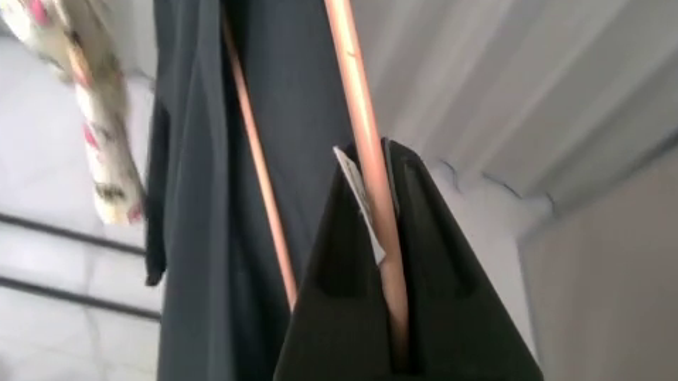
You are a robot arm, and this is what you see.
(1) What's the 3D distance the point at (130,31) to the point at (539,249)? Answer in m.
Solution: 1.40 m
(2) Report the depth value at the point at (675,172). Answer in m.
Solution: 1.07 m
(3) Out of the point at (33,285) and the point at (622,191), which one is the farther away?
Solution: the point at (622,191)
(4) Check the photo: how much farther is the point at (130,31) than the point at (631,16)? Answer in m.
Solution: 0.22 m
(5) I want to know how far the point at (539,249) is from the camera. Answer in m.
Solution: 1.44 m
